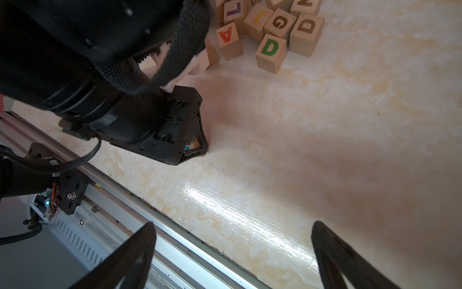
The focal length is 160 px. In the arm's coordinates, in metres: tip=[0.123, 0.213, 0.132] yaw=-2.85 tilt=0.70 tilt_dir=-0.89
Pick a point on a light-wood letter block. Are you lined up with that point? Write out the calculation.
Light-wood letter block: at (305, 33)
Spot straight below the gripper: (260, 200)
Error right in the picture ≈ 0.062 m
Error up in the picture ≈ 0.186 m
Picture right, in the arm's axes = (cos(yaw), sin(yaw)) = (cos(-2.85), sin(-2.85)) = (-0.958, -0.287)
Picture up, in the arm's axes = (-sin(yaw), cos(yaw)) = (0.287, -0.958)
Move = error right × picture right + error up × picture up = 0.062 × (-0.958, -0.287) + 0.186 × (0.287, -0.958) = (-0.006, -0.196) m
New position = tip + move = (0.123, 0.213) + (-0.006, -0.196) = (0.117, 0.017) m
Length of the move = √((-0.006)² + (-0.196)²) = 0.196 m
Lined up (within 0.02 m)? 0.196 ≥ 0.02, so no
